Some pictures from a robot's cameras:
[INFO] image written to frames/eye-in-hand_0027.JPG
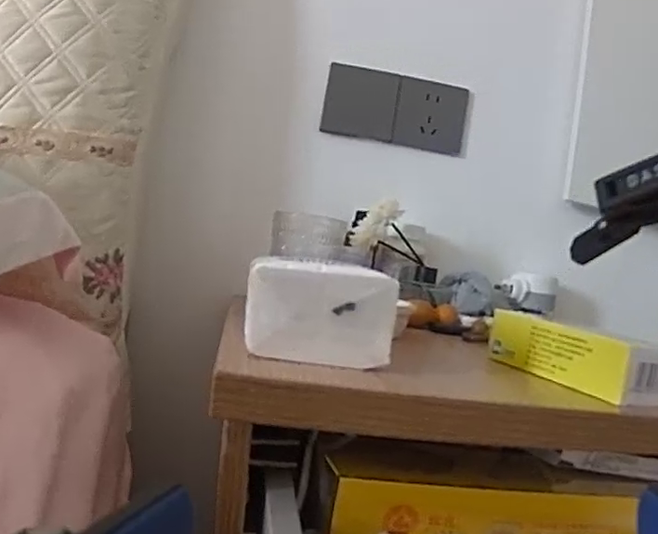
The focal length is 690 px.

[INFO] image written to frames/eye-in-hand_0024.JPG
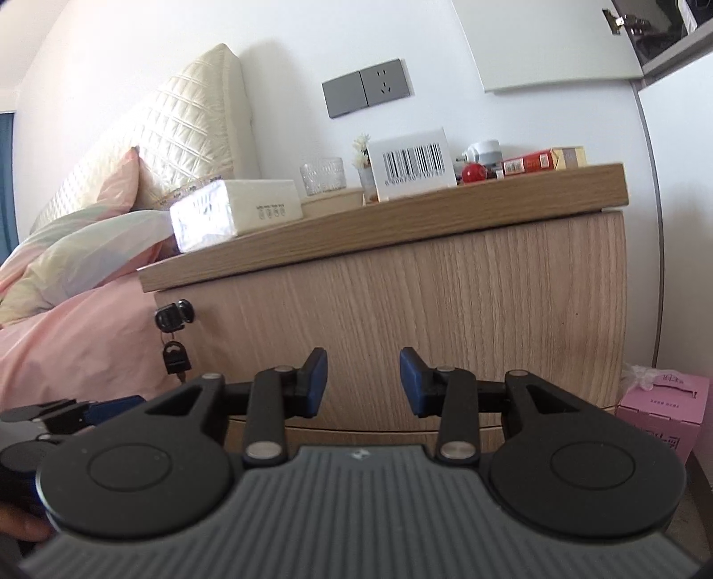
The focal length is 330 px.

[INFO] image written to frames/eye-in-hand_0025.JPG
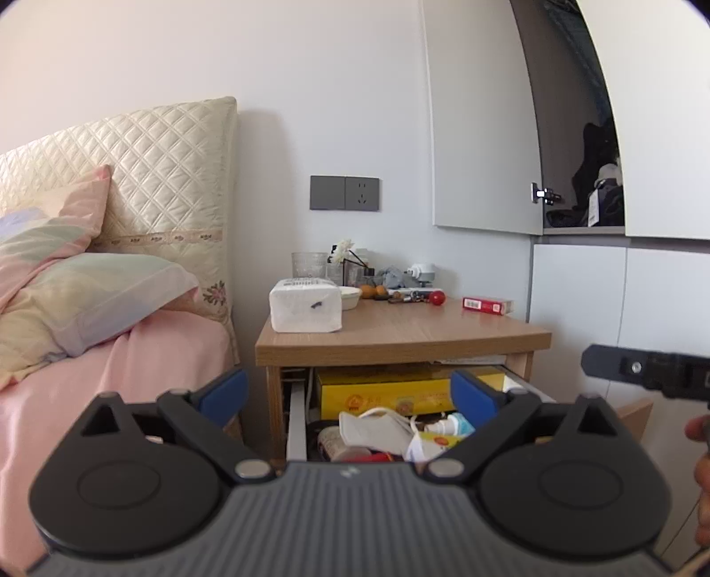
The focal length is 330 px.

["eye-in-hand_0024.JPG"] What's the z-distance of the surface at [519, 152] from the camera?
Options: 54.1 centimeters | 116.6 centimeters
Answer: 54.1 centimeters
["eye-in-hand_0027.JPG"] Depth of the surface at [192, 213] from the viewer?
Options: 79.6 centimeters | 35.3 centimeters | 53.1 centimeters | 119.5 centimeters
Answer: 79.6 centimeters
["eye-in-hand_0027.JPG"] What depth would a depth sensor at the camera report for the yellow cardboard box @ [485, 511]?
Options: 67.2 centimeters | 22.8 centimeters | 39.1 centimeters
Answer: 39.1 centimeters
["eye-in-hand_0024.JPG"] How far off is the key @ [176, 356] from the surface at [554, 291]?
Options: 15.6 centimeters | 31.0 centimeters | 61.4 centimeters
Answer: 31.0 centimeters
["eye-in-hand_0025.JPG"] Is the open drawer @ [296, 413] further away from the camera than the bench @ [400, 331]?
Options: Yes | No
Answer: No
